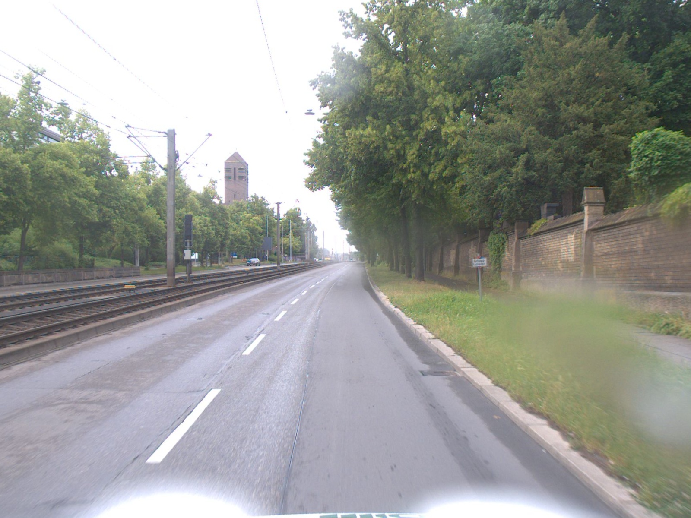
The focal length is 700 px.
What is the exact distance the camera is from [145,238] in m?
63.5

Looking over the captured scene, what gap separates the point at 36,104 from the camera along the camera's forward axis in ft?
147

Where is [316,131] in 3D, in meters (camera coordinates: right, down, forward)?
(-1.77, -7.48, 42.72)

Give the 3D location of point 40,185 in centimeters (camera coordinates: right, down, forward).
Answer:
(-1907, -435, 4340)

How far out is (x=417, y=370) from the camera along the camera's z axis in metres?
9.66

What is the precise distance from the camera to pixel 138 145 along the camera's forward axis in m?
34.5

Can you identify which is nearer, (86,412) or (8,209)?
(86,412)

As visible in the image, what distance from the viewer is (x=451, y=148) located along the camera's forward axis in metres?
30.5

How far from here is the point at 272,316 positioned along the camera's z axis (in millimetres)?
18051

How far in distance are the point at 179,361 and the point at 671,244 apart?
10.1 meters

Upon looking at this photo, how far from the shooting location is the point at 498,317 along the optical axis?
14341 millimetres

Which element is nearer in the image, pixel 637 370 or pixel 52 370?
pixel 637 370

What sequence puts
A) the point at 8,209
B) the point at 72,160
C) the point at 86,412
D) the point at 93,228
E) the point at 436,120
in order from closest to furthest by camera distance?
the point at 86,412 < the point at 436,120 < the point at 8,209 < the point at 72,160 < the point at 93,228

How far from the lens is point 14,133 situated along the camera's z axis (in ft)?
144

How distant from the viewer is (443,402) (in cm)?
751

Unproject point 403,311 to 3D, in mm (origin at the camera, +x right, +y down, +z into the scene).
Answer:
(1533, 1344, 18564)

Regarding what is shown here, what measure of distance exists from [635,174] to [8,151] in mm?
37717

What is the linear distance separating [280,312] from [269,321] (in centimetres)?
264

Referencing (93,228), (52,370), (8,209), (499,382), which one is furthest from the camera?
(93,228)

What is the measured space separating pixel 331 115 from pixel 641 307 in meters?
24.7

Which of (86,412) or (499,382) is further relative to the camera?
(499,382)

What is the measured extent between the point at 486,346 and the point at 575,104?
2059 cm

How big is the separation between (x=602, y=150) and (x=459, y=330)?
17059 millimetres
